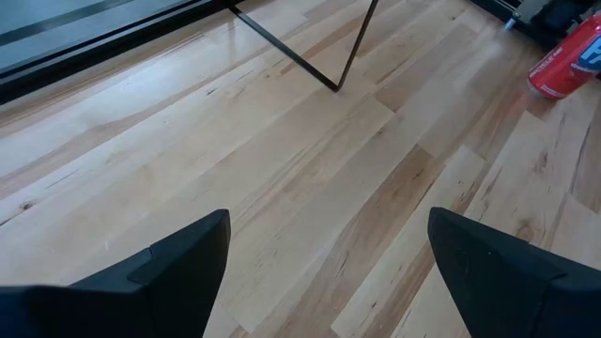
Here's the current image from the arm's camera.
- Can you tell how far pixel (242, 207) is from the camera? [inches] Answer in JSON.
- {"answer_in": 11.3}
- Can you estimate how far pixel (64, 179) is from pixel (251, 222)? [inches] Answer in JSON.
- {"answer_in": 6.7}
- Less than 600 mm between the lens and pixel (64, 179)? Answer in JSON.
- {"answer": true}
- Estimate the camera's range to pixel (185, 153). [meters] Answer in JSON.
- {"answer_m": 0.302}
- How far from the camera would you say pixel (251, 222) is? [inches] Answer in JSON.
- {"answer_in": 11.1}
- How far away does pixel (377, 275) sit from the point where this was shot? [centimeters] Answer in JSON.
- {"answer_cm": 28.0}
